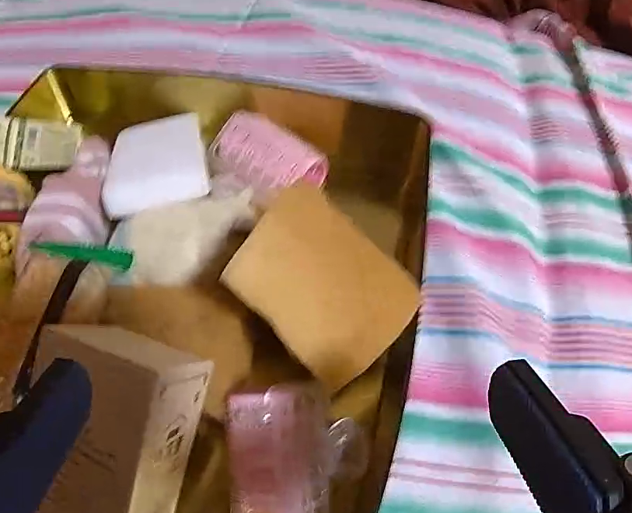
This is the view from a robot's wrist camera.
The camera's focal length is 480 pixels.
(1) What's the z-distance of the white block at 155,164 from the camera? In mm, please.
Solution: 247 mm
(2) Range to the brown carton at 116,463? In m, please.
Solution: 0.131 m
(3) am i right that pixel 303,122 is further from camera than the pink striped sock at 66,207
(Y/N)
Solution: Y
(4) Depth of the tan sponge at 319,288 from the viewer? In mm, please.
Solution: 180 mm
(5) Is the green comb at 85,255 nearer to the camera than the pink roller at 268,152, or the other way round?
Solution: the green comb
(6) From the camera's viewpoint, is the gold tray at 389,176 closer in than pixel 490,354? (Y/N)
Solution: N
